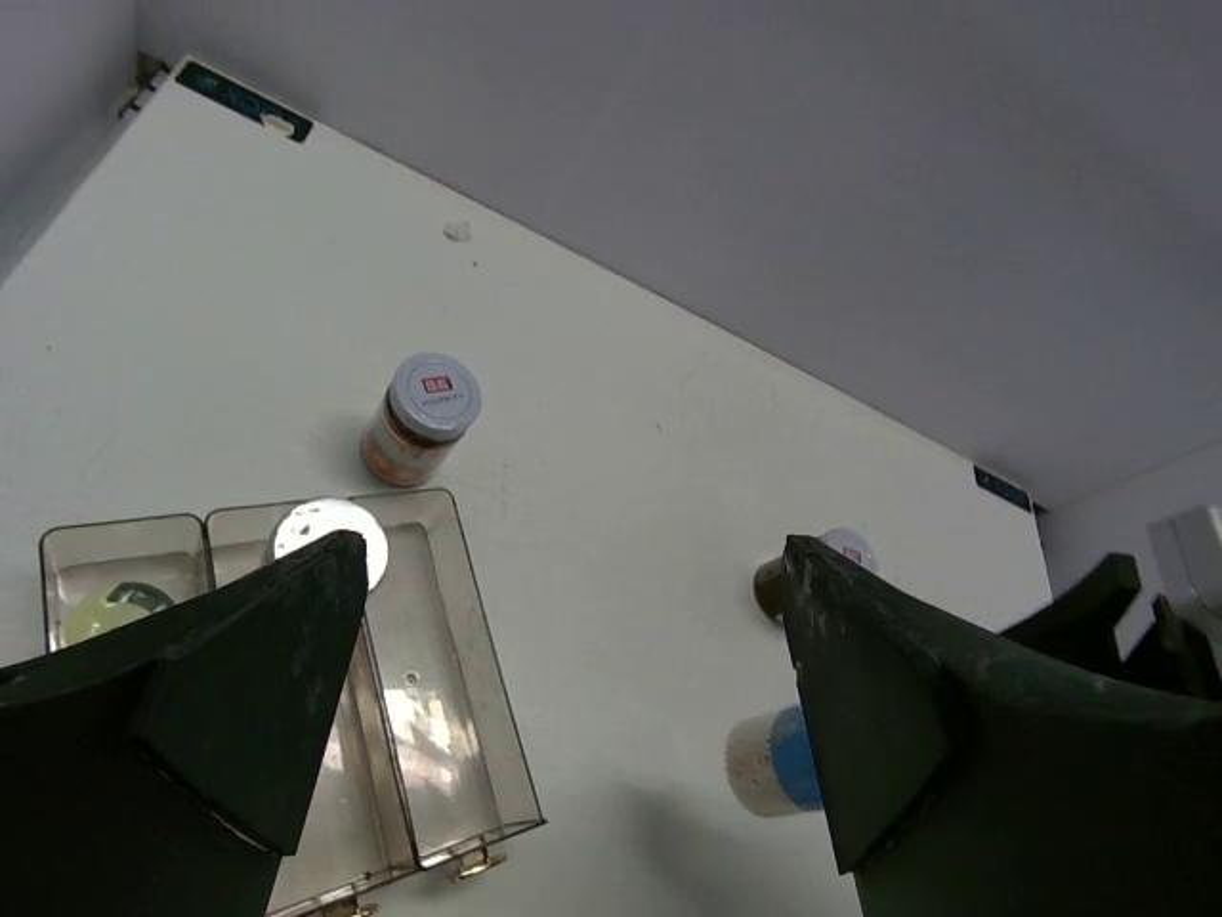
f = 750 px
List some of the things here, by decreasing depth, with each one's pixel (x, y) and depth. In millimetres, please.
white round lid: [434, 396]; 506 mm
glass spice jar: [430, 402]; 503 mm
clear plastic tray: [424, 767]; 490 mm

